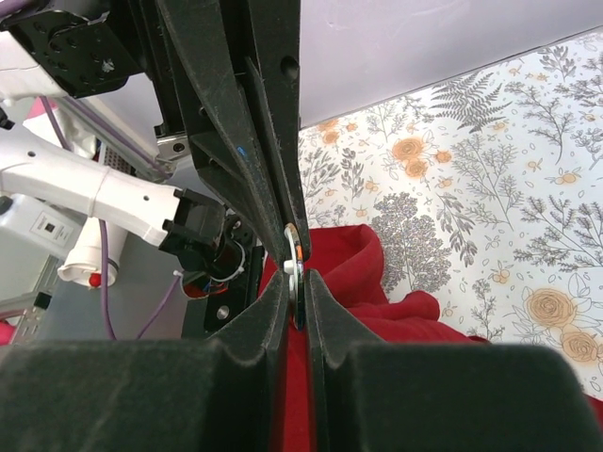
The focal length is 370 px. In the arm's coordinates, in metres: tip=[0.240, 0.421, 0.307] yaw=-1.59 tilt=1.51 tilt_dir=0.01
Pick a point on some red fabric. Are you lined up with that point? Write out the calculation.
Red fabric: at (346, 253)
Going straight down, the gripper lands at: (423, 408)
Offset right in the picture ≈ -0.065 m
Offset up in the picture ≈ 0.192 m
Picture right, in the arm's axes = (cos(yaw), sin(yaw)) = (cos(-1.59), sin(-1.59)) = (-0.019, -1.000)
Picture up, in the arm's axes = (-sin(yaw), cos(yaw)) = (1.000, -0.019)
Move = offset right · picture right + offset up · picture up = -0.065 · (-0.019, -1.000) + 0.192 · (1.000, -0.019) = (0.193, 0.061) m
Target = tip + move = (0.240, 0.421) + (0.193, 0.061) = (0.433, 0.482) m
Distance to move = √(0.193² + 0.061²) = 0.202 m
Lined up (within 0.02 m)? 0.202 ≥ 0.02, so no
